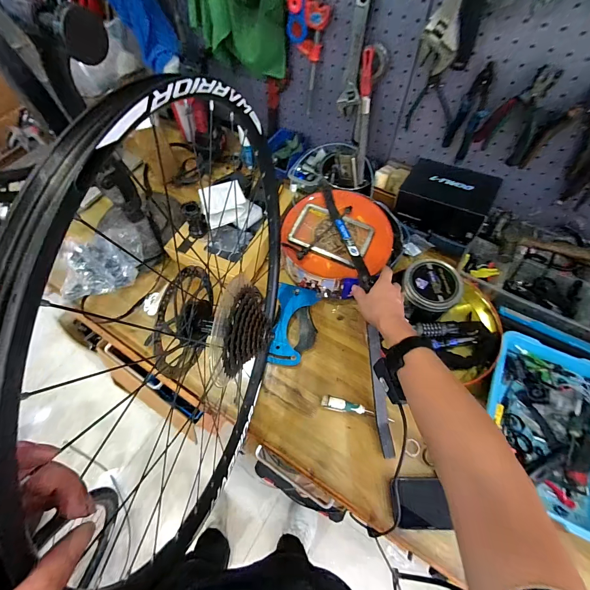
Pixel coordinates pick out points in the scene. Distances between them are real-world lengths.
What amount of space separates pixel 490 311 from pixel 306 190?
0.592 meters

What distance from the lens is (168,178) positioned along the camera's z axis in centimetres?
96.1

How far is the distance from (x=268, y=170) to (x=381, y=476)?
1.984 feet

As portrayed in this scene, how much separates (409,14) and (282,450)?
0.897m

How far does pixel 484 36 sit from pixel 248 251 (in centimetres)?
63.5

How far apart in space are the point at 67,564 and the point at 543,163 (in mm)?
942

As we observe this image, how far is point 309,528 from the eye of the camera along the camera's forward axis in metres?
1.176

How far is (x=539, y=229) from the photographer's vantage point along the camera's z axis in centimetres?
75.9

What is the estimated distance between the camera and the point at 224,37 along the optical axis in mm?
766

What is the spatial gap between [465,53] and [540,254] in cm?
48.5

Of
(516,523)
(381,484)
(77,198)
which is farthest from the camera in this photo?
(381,484)

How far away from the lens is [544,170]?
673 mm

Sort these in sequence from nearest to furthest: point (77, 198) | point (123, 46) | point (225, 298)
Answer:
point (77, 198) → point (225, 298) → point (123, 46)

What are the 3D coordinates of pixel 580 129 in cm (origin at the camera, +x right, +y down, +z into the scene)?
(54.0, -31.3, 58.3)

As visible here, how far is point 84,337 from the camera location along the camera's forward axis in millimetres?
1463

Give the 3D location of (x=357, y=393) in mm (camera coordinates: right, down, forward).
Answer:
(136, 214, 668)

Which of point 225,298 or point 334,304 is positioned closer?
point 225,298

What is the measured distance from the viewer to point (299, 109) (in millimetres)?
909

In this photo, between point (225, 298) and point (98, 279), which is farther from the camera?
point (98, 279)

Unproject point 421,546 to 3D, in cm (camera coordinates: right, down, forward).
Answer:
(22.4, 44.5, 54.5)

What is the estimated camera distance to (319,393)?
2.193ft

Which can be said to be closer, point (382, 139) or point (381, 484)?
point (381, 484)

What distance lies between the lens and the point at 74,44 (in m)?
0.382
